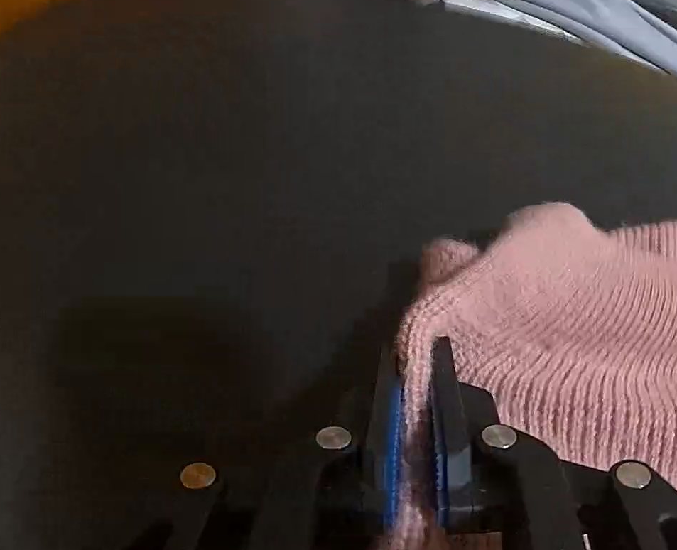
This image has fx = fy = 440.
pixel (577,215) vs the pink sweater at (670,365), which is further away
Pixel (577,215) is the farther one.

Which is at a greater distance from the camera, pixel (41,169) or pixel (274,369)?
Pixel (41,169) lies farther out.

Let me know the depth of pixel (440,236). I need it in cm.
Its depth is about 17.2 centimeters.

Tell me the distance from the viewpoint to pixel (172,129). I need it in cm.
About 22.4 centimeters from the camera.

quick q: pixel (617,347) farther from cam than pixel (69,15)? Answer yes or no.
No.

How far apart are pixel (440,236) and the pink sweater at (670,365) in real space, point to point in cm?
10.1 centimeters

